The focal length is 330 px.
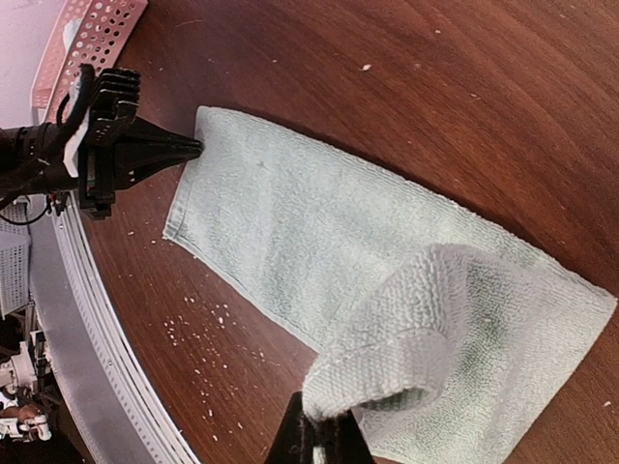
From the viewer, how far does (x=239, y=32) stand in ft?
0.831

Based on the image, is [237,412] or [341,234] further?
[237,412]

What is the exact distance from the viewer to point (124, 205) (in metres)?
0.354

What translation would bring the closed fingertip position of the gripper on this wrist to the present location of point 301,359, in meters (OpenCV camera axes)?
(-0.011, 0.041, 0.137)

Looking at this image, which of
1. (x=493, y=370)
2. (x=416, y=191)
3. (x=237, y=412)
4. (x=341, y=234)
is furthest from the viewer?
(x=237, y=412)

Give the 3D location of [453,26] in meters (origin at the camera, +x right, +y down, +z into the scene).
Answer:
(0.087, -0.128, 0.166)

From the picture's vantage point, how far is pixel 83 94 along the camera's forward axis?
0.438ft

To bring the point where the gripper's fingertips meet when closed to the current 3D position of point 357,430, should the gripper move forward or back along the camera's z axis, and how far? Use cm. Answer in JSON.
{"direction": "back", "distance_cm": 2.4}

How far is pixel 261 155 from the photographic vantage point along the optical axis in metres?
0.237

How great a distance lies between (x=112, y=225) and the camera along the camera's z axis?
0.373m

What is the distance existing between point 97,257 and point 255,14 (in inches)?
15.25

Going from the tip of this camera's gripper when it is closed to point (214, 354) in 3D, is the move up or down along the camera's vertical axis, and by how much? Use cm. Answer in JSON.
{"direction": "down", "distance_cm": 6.0}

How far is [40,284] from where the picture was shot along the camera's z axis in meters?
0.623

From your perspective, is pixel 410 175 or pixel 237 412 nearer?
pixel 410 175

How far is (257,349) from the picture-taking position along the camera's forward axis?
25.0 centimetres

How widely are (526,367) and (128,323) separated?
0.419 meters

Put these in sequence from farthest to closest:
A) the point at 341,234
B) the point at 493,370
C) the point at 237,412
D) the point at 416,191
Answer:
the point at 237,412 > the point at 341,234 > the point at 416,191 > the point at 493,370

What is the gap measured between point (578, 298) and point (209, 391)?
313 mm

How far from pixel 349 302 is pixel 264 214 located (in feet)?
0.286

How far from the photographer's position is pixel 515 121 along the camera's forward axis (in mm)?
153

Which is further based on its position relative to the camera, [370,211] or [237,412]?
[237,412]

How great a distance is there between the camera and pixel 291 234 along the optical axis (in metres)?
0.225

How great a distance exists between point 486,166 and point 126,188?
0.274 m

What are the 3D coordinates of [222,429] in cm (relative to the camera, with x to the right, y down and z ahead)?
(-9.2, 20.2, 28.1)

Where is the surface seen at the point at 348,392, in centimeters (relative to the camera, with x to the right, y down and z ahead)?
(0.8, 4.0, 7.3)

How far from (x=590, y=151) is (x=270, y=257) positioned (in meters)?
0.218

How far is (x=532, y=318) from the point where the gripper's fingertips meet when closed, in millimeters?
110
